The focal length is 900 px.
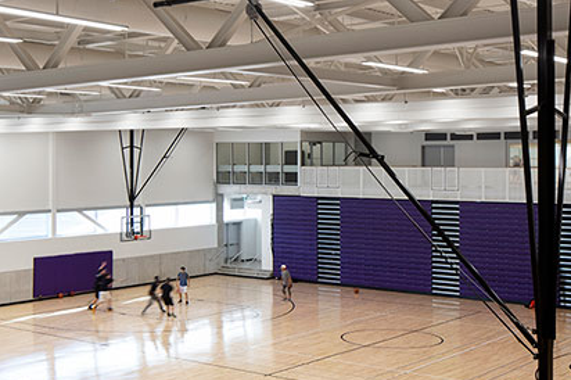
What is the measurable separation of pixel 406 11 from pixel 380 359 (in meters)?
14.4

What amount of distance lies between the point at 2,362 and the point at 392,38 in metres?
15.9

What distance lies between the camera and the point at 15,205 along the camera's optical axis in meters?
32.3

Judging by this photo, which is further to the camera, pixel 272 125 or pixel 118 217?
pixel 118 217

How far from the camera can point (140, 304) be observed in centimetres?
3201

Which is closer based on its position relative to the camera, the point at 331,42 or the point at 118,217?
the point at 331,42

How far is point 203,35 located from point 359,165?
71.6ft

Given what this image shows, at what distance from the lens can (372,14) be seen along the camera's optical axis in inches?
671

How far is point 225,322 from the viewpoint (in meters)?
28.3

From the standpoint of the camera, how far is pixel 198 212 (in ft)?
130

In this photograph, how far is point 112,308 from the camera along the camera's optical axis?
31.0 meters

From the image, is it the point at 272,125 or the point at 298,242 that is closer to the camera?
the point at 272,125

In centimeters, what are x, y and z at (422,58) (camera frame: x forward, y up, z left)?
(1628, 230, -238)

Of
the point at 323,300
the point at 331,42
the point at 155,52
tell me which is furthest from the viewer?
the point at 323,300

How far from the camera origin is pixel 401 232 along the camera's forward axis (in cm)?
3514

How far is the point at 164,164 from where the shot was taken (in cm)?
3745

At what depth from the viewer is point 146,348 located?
79.1 ft

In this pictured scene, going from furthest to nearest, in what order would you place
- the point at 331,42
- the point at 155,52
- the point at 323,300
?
the point at 323,300, the point at 155,52, the point at 331,42

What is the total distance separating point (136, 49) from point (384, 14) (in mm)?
6210

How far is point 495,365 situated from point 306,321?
7.73 meters

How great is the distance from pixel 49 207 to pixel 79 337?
29.5 ft

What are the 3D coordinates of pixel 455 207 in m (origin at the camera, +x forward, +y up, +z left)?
(34.26, -0.67, -6.28)

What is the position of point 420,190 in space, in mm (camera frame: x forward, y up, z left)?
(34354, -51, -5014)
